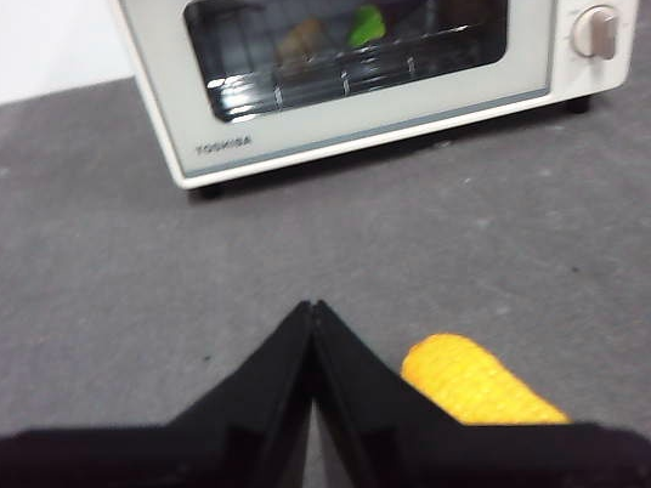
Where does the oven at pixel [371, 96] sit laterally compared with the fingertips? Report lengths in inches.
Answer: Close to 1.7 in to the right.
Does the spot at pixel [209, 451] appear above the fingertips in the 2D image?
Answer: No.
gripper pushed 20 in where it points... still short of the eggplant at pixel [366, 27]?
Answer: no
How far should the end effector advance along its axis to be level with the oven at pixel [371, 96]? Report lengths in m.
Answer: Approximately 0.312 m.
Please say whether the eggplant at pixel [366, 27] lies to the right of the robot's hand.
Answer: yes
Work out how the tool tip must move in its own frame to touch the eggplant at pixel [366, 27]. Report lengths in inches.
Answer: Shift 1.5 in to the right, 2.1 in up and 12.3 in forward.
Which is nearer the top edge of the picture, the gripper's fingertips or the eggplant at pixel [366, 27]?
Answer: The eggplant at pixel [366, 27] is closer to the top edge than the gripper's fingertips.
